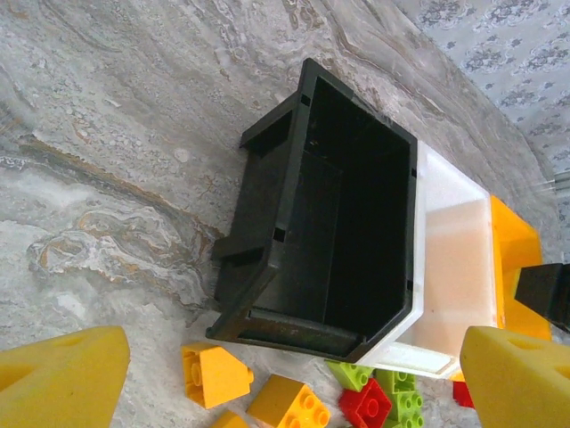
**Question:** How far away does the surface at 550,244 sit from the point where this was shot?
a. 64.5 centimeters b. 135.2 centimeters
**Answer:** a

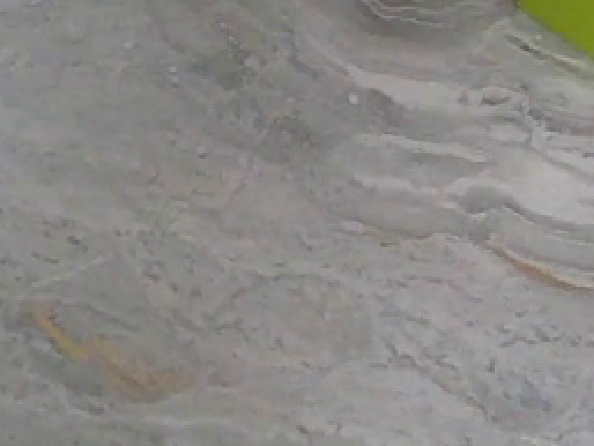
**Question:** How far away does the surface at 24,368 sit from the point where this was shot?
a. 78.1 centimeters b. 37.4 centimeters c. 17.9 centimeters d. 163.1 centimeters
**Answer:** c

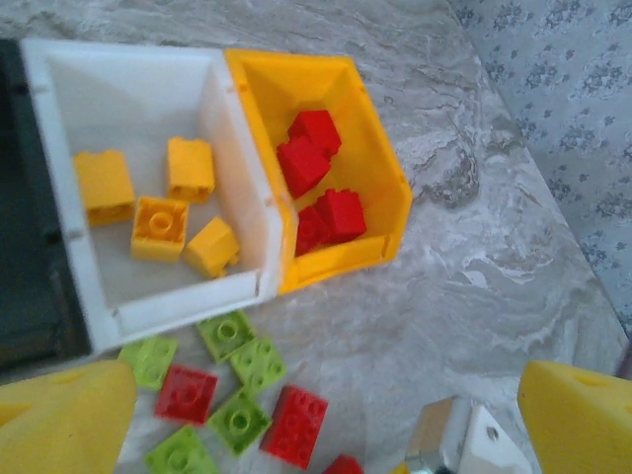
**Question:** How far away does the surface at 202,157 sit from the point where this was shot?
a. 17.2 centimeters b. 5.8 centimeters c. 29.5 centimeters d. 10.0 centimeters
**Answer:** c

